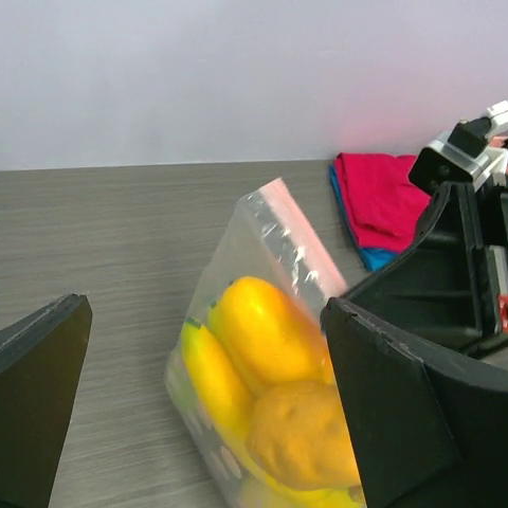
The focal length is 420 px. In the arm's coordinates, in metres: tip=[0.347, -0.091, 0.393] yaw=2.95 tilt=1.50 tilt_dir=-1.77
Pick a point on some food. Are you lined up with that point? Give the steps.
Food: pixel (274, 344)
Spot straight below the gripper: (152, 472)
Error right in the picture ≈ 0.051 m
Error up in the picture ≈ 0.024 m
Picture right, in the arm's axes = (cos(yaw), sin(yaw)) = (cos(2.95), sin(2.95)) = (-0.982, 0.190)
Picture up, in the arm's axes = (-sin(yaw), cos(yaw)) = (-0.190, -0.982)
Move = error right × picture right + error up × picture up = 0.051 × (-0.982, 0.190) + 0.024 × (-0.190, -0.982) = (-0.055, -0.014) m
Goal = tip + move = (0.347, -0.091) + (-0.055, -0.014) = (0.292, -0.105) m
Length of the move = √((-0.055)² + (-0.014)²) = 0.057 m
Lined up (within 0.02 m)? 0.057 ≥ 0.02, so no
